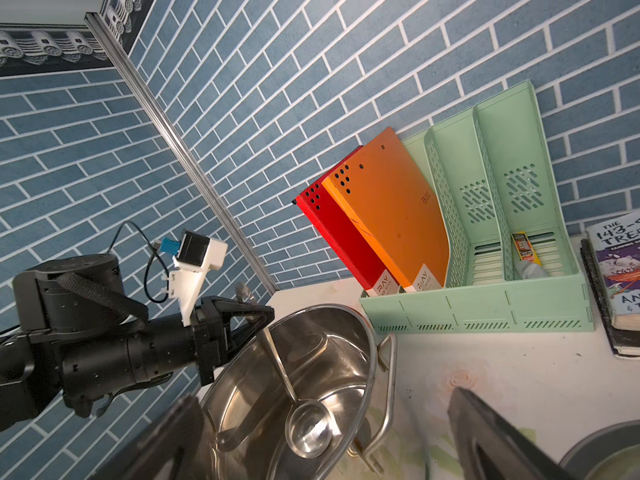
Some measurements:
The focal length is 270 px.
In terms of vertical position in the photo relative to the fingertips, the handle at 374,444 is further down.
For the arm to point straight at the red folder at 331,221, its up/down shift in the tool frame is 82 mm down.
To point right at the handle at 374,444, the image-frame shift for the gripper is down.
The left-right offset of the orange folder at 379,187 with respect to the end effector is 101 mm right.
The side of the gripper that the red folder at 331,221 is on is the right.
